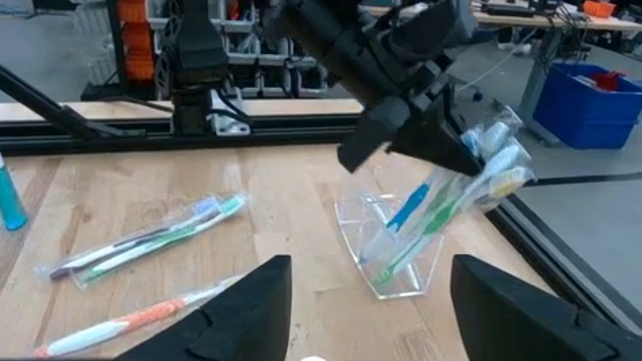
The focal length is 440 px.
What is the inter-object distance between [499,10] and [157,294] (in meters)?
2.519

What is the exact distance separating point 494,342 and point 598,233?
2.345 m

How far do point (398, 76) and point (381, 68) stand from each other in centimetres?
1.4

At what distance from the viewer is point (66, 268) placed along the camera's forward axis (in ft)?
1.373

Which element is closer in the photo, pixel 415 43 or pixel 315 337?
pixel 415 43

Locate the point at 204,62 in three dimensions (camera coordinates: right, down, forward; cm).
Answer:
(-15.3, -15.5, 58.5)

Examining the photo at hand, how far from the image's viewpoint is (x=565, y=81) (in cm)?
277.0

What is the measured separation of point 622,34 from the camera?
2720 millimetres

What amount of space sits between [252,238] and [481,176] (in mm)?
256

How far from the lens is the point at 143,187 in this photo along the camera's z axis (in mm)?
556

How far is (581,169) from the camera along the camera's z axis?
256.0 cm

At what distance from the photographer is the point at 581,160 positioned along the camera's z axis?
8.745 feet

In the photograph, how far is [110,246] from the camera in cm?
44.8

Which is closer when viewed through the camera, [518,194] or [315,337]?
[315,337]

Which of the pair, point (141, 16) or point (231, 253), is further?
point (141, 16)

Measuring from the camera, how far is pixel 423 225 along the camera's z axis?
1.274ft

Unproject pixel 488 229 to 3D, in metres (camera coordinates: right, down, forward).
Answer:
(0.211, 0.061, 0.542)
